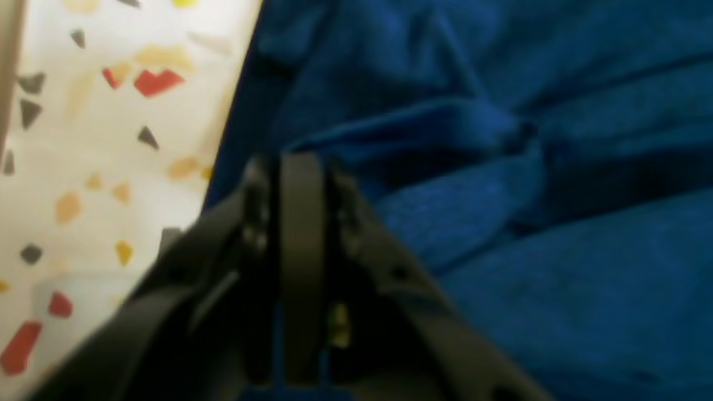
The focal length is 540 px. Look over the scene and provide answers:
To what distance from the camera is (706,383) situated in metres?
0.183

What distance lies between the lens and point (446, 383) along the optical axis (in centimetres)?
6.6

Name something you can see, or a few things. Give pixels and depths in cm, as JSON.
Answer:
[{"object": "t-shirt", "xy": [642, 158], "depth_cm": 17.6}]

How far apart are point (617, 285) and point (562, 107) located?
0.057 m

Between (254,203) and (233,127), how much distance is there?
0.300 ft

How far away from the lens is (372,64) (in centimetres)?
16.6

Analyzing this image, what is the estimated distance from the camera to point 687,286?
0.569 ft

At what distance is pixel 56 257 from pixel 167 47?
8.4 cm

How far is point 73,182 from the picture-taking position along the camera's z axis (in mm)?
181

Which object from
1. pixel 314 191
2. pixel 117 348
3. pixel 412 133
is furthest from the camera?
pixel 412 133

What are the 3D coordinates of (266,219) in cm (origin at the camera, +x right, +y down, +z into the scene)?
(-1.8, 0.4, 10.3)

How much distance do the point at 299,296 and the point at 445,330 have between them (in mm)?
32

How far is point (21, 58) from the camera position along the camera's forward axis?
17.5 centimetres

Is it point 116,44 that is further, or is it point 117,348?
point 116,44

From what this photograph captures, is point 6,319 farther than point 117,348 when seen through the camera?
Yes

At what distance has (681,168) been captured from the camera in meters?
0.178

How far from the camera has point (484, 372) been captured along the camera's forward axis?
0.222 ft

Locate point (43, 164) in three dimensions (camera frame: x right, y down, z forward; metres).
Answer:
(-0.109, -0.013, 0.178)
